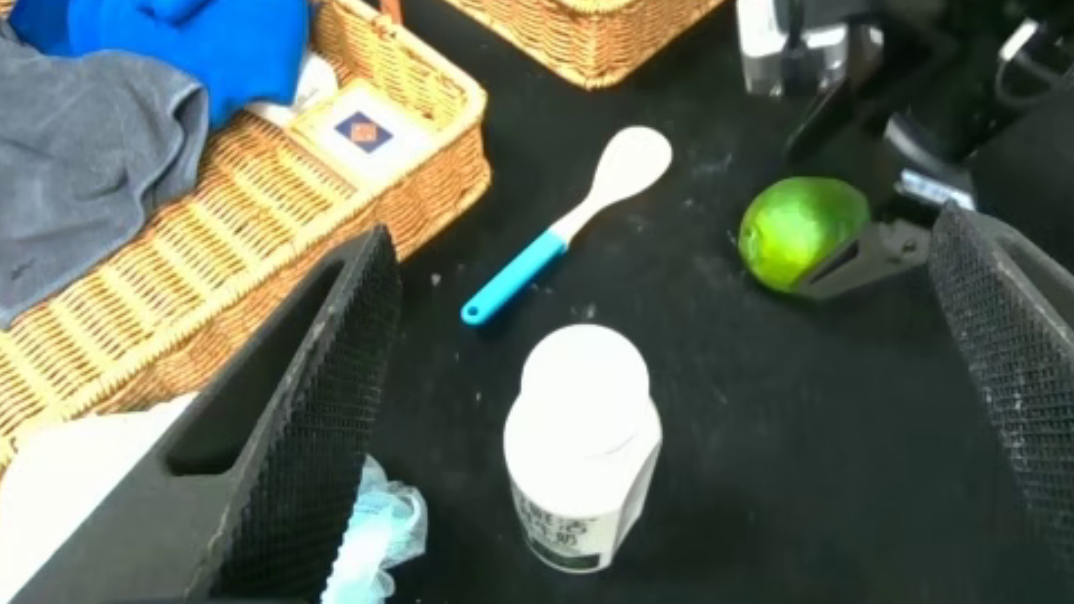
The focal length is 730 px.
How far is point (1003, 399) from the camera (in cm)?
9.9
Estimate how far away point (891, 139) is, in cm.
32.4
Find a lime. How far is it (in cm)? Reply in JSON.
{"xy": [806, 218], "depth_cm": 38.3}
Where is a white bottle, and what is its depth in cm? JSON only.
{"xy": [582, 423], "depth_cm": 22.2}
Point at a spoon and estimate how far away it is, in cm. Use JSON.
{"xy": [636, 155], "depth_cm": 46.9}
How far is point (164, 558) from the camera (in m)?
0.068
